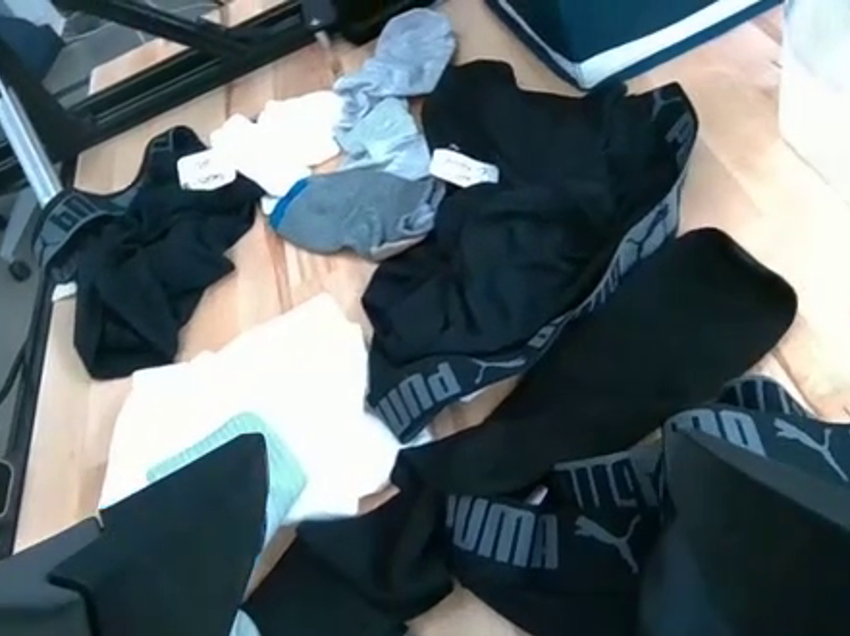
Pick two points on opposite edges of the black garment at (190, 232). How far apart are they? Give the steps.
Actual size ≈ 17.4 cm
Edge pixels: (77, 301), (258, 191)
Apparent size = √((258 - 77)² + (301 - 191)²) = 212 px
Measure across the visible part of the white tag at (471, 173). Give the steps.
Actual size ≈ 5.1 cm
Edge pixels: (432, 160), (496, 182)
Apparent size = √((496 - 432)² + (182 - 160)²) = 68 px
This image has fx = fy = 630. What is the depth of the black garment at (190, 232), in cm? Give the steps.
Distance = focal length · actual size / apparent size = 630 · 17.4 / 212 = 51.7 cm
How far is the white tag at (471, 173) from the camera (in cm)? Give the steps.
Distance = focal length · actual size / apparent size = 630 · 5.1 / 68 = 47.2 cm
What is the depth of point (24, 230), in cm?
244.3
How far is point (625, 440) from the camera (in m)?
0.322
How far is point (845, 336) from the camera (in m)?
0.327
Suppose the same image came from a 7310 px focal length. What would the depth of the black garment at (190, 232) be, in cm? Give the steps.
Distance = focal length · actual size / apparent size = 7310 · 17.4 / 212 = 600.0 cm
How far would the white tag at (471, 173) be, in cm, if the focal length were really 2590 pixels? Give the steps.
Distance = focal length · actual size / apparent size = 2590 · 5.1 / 68 = 194.2 cm
